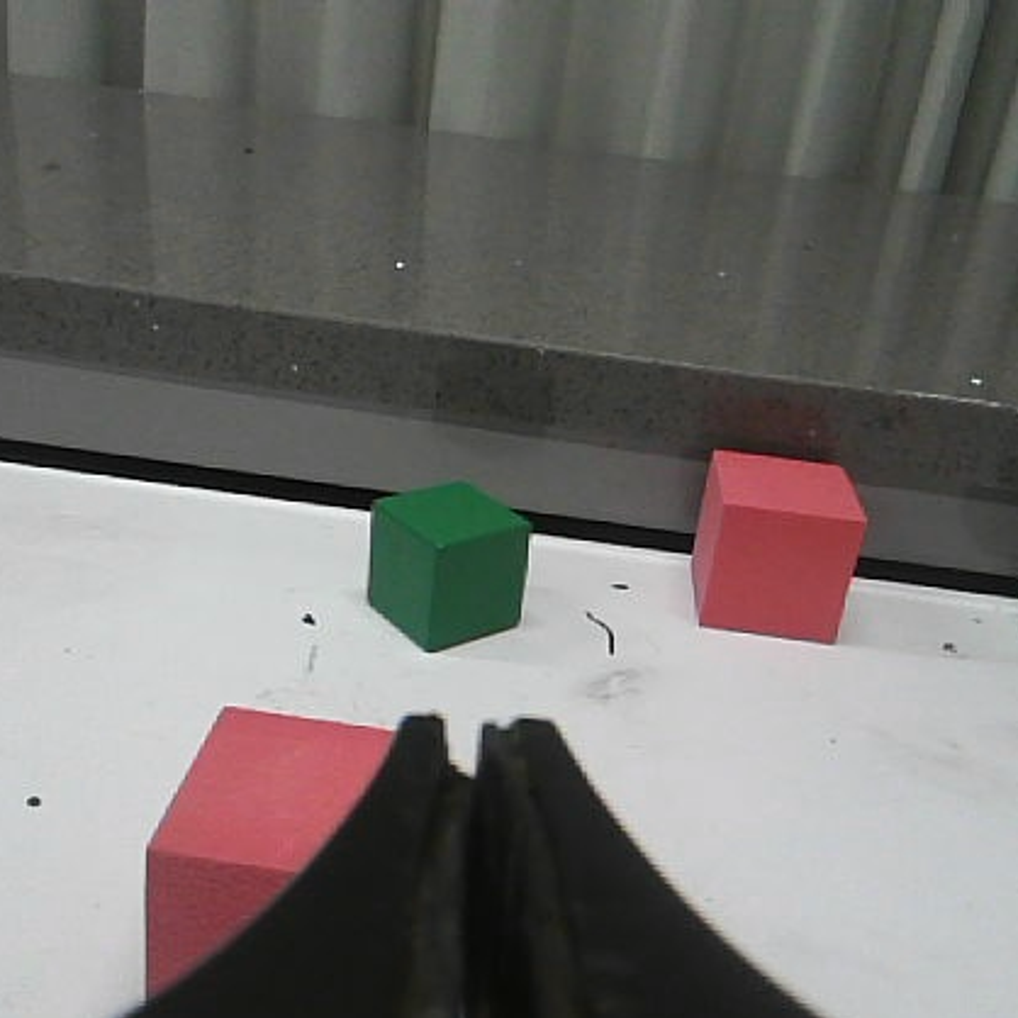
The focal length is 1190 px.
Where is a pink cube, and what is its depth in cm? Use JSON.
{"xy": [259, 841], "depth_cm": 28.9}
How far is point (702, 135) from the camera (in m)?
1.148
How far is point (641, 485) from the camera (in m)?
0.582
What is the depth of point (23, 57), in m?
1.146
